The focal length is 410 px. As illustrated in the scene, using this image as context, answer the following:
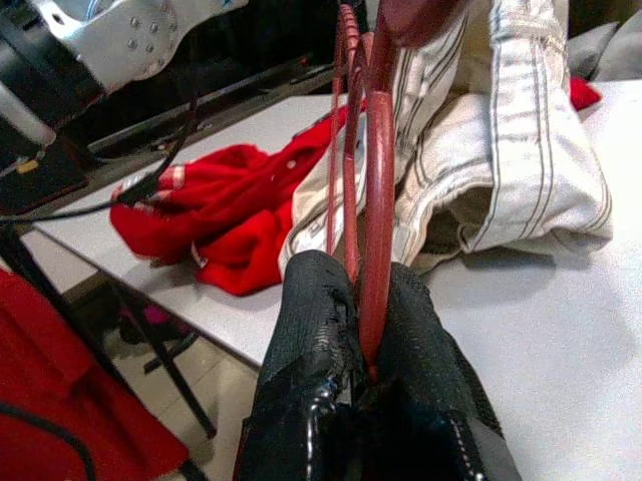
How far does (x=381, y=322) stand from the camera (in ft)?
0.220

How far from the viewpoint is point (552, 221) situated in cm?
26.6

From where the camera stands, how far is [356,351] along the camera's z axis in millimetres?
64

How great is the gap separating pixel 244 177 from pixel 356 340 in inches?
16.57

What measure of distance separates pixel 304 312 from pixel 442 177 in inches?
9.46

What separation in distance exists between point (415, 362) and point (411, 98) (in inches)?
11.25

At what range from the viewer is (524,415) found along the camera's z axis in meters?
0.215

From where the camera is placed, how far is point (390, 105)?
6.7 cm

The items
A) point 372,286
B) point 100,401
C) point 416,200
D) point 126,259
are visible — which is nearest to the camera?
point 372,286

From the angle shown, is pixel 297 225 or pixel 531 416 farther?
pixel 297 225

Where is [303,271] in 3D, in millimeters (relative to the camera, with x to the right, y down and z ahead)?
(-3, 6, 80)

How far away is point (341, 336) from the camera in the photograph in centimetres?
6.3

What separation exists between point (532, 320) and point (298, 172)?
0.286 meters

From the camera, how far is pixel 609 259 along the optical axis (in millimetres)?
289

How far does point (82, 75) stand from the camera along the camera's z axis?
24.1cm

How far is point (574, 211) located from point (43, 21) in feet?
1.104

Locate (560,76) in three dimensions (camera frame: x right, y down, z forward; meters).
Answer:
(0.167, -0.113, 0.278)

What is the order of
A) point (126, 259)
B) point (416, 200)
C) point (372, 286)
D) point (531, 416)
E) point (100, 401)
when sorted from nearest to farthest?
point (372, 286), point (531, 416), point (416, 200), point (126, 259), point (100, 401)

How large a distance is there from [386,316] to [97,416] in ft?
2.857

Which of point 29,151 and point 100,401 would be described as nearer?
point 29,151

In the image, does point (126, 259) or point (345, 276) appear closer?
point (345, 276)

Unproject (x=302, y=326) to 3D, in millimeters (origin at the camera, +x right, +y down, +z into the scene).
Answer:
(-3, 14, 65)

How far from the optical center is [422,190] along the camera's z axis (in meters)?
0.297
